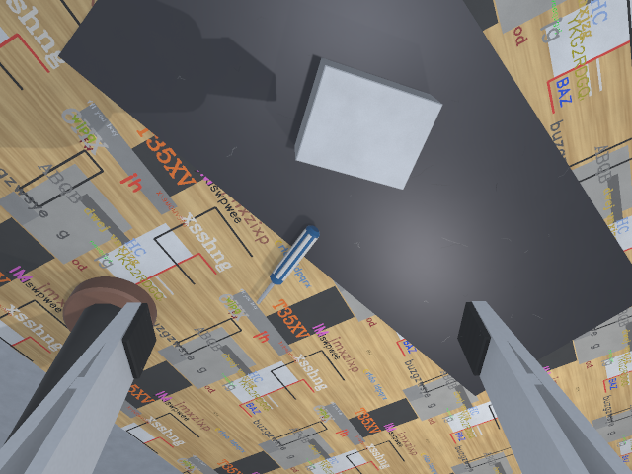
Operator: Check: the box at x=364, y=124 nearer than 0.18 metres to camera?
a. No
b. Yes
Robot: a. No
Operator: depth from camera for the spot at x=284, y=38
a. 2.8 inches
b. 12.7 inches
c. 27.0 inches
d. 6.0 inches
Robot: b. 12.7 inches
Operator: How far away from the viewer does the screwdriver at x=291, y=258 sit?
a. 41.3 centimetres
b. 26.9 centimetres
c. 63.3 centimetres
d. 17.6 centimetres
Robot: a. 41.3 centimetres
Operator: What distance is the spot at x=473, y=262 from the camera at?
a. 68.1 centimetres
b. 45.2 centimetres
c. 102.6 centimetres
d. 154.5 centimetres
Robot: b. 45.2 centimetres
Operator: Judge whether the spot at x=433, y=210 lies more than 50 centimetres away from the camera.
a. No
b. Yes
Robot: a. No
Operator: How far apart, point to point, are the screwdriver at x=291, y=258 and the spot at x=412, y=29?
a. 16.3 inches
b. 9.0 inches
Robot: b. 9.0 inches
